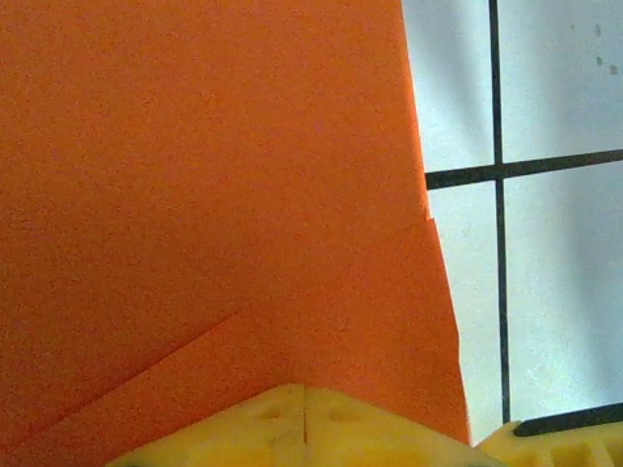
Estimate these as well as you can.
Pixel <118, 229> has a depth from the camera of 7 centimeters.
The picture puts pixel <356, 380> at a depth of 10 centimeters.
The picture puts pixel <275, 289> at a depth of 9 centimeters.
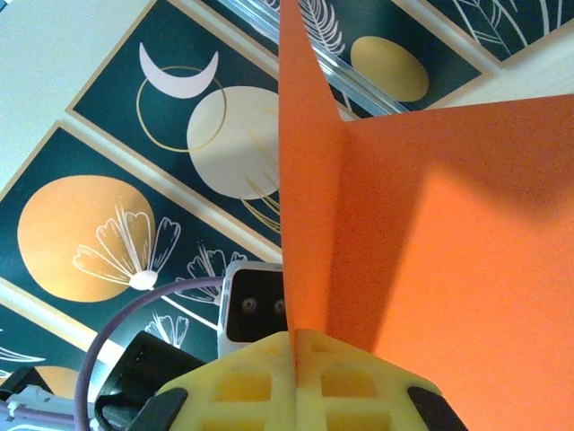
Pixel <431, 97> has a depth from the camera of 71 centimeters.
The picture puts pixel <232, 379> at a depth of 7 centimeters.
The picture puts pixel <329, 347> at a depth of 8 centimeters.
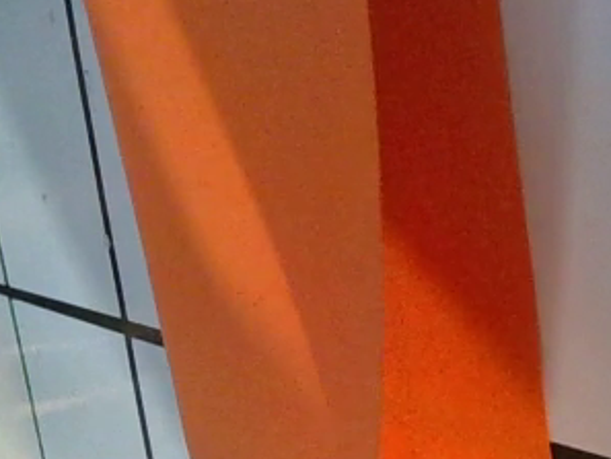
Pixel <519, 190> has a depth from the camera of 9 centimeters.
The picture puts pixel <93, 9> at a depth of 16 centimeters.
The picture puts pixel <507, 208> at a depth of 9 centimeters.
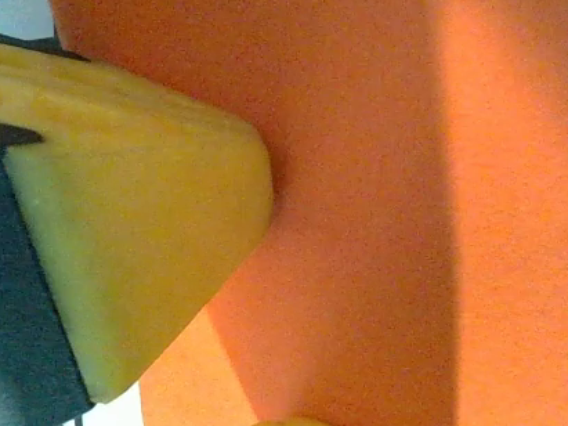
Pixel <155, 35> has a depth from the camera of 10 centimeters.
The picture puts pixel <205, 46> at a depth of 9 centimeters.
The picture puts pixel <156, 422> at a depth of 12 centimeters.
